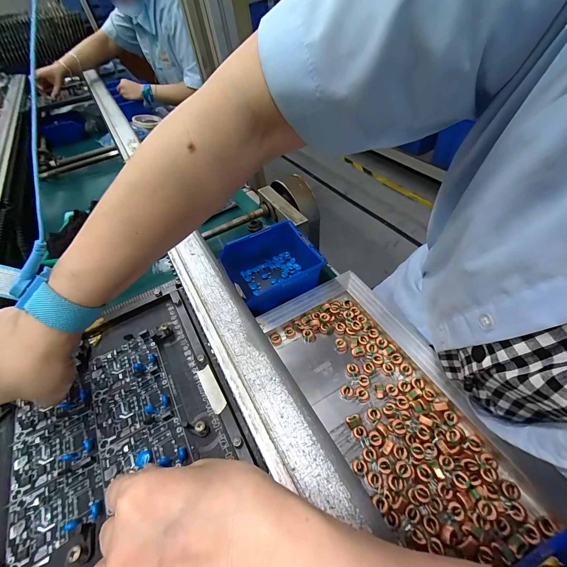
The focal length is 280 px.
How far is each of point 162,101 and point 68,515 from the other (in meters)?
1.147

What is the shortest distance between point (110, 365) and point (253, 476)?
19.6cm

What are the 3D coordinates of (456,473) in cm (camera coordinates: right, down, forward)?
(16.4, 18.0, 26.7)

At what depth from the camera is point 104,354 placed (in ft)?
0.935

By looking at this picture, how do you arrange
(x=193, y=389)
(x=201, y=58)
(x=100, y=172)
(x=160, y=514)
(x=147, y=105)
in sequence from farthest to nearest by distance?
(x=147, y=105) > (x=100, y=172) > (x=201, y=58) > (x=193, y=389) > (x=160, y=514)

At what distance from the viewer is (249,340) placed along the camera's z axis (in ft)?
0.872

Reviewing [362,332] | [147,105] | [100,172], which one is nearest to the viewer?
[362,332]

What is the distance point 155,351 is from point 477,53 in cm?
32.1

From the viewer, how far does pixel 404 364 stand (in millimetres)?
347

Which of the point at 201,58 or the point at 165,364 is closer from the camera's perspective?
the point at 165,364

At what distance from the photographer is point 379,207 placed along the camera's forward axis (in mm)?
1651

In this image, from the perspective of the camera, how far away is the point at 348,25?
14.0 cm

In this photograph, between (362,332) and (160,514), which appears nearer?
(160,514)

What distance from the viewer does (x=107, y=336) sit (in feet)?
0.990

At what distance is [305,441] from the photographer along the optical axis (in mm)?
207

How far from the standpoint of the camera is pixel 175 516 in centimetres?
13.1

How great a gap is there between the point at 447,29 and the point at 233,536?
10.04 inches

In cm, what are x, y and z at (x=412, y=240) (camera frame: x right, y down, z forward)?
(63.3, -21.2, 138.6)

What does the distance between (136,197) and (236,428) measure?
178 millimetres

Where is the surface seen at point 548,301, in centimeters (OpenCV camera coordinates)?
(14.4, 1.0, 15.3)

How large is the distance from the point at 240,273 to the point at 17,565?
0.366m

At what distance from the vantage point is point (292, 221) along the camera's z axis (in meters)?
0.471

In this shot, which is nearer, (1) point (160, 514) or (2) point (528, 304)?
(1) point (160, 514)
